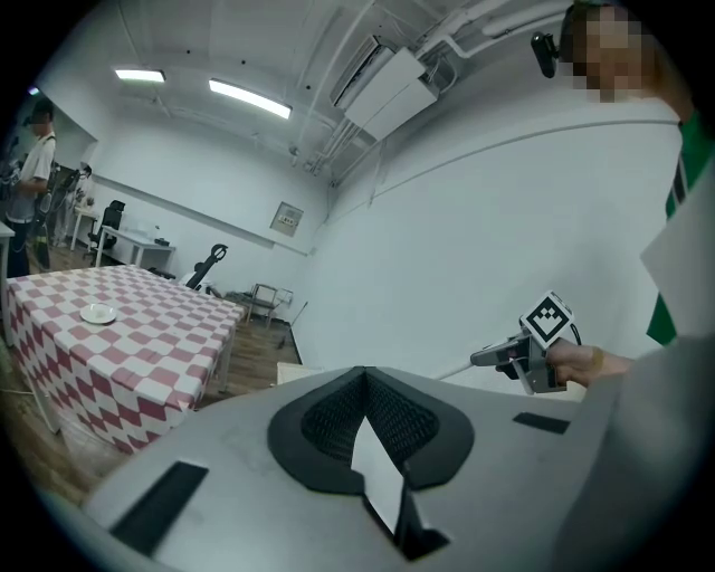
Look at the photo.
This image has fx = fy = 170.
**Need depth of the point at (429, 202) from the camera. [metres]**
0.98 metres

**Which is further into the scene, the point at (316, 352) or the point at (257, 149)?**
the point at (257, 149)

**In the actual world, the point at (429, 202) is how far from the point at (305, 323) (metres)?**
2.02 metres

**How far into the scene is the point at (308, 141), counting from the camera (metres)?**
2.24 metres

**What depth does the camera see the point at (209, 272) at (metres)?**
2.33 metres

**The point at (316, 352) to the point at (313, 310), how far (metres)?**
0.62 metres

